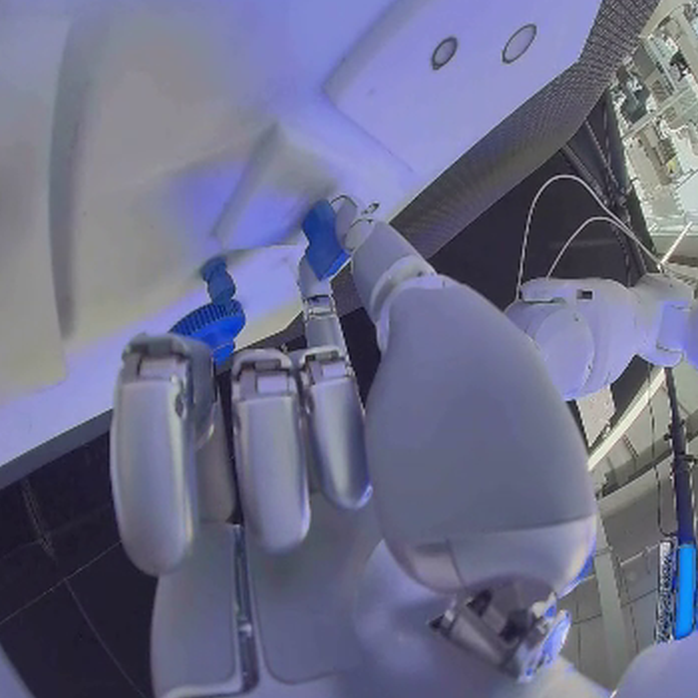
Find the real distance, not the image one, between the surface at (469, 44) and the surface at (296, 174). [millimeters]
83 mm.
Depth to the surface at (222, 126), please. [millimeters]
66 mm.
what is distance of the surface at (469, 44) to the camera
[millimeters]
70 mm.
Say which is nearer to the lens: the surface at (296, 174) or the surface at (248, 110).
The surface at (248, 110).
If you measured straight from the surface at (577, 411) to the surface at (248, 110) with a ruler, what would you get? [millimeters]
1273 mm.
What's the distance to the surface at (447, 42) from the camera position? [millimeters]
67 mm.
Which is the more faraway one, the surface at (577, 411) or the surface at (417, 44)?
The surface at (577, 411).
